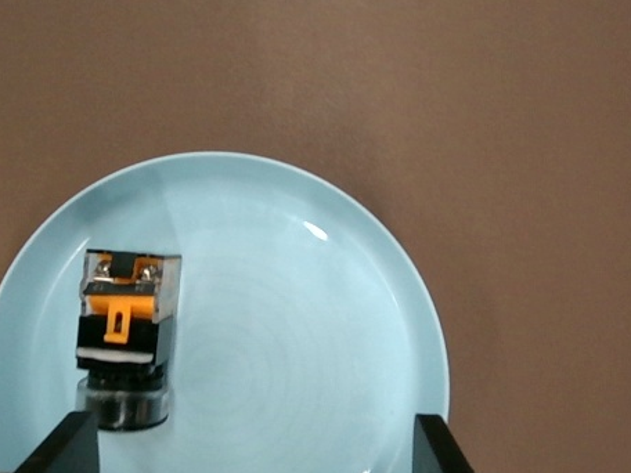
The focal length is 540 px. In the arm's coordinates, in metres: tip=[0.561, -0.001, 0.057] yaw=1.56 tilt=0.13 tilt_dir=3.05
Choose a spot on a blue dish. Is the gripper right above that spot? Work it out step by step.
Blue dish: at (307, 360)
Where the gripper would land: (263, 395)
Error right in the image ~ 0.019 m
Error up in the image ~ 0.014 m
Image right, in the arm's axes = (cos(yaw), sin(yaw)) = (cos(1.56), sin(1.56)) = (0.011, 1.000)
Image up, in the arm's axes = (-sin(yaw), cos(yaw)) = (-1.000, 0.011)
Move = error right * image right + error up * image up = 0.019 * (0.011, 1.000) + 0.014 * (-1.000, 0.011) = (-0.014, 0.019) m
Target = tip + move = (0.561, -0.001) + (-0.014, 0.019) = (0.547, 0.018) m
Distance to move = sqrt((-0.014)**2 + 0.019**2) = 0.024 m
Lined up (within 0.02 m)? 0.024 >= 0.02, so no
